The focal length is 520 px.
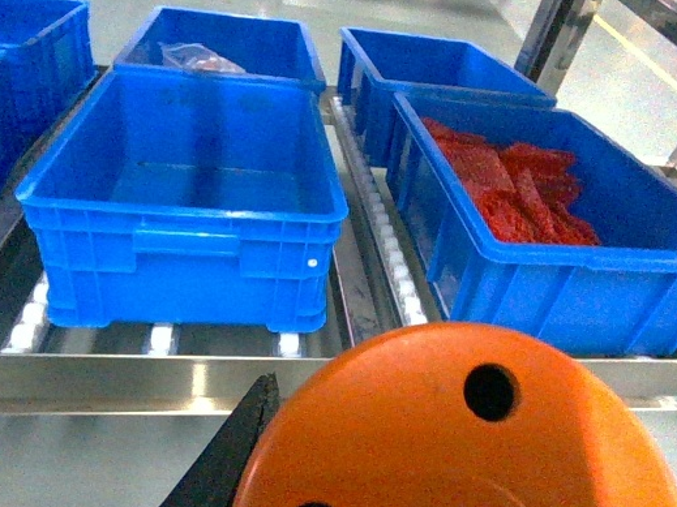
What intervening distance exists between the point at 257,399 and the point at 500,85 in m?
1.169

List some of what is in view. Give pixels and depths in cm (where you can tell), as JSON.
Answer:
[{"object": "rail", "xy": [94, 381]}, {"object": "orange cap", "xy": [461, 455], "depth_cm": 6.8}]

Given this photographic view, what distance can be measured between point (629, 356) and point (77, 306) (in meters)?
0.683

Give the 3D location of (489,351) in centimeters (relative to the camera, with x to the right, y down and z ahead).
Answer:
(2.1, 1.3, 7.2)

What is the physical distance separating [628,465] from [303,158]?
2.600ft

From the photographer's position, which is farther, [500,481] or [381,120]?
[381,120]

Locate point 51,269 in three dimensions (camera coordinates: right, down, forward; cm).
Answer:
(-29.6, 1.6, 52.6)

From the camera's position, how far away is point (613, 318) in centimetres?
64.0

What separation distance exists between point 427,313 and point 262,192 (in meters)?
0.355

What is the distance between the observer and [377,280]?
75.7 cm

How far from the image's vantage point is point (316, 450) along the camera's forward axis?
0.225 feet

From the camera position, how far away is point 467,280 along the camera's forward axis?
602 mm

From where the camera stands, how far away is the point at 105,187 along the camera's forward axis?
74.5 cm

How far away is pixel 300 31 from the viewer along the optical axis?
3.880ft

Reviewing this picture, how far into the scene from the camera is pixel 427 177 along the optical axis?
0.742m

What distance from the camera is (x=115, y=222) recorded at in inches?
19.50

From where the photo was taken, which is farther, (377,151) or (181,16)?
(181,16)

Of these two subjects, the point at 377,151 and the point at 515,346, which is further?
the point at 377,151
